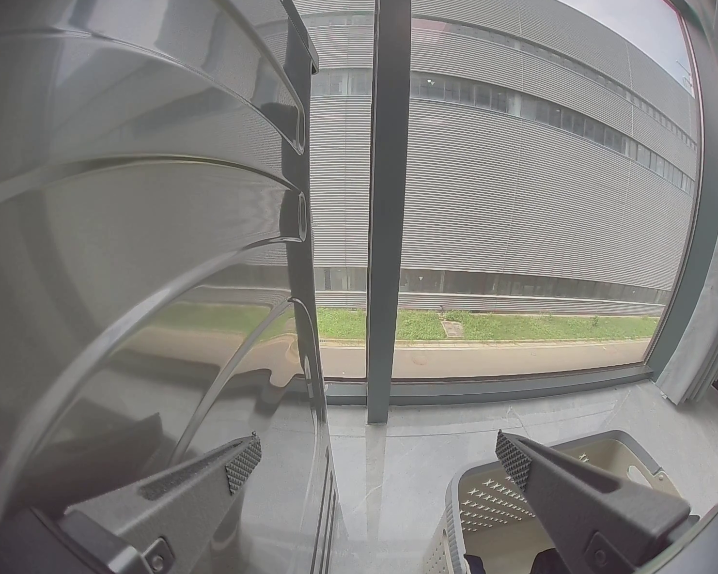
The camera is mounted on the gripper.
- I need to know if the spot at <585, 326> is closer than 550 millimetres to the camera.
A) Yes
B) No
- B
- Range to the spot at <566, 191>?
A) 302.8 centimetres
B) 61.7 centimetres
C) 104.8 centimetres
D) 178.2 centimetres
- B
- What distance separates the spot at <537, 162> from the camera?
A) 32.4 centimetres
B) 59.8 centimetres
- B
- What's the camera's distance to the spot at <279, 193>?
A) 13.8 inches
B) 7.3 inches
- B
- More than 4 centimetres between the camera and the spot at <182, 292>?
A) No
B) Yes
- B
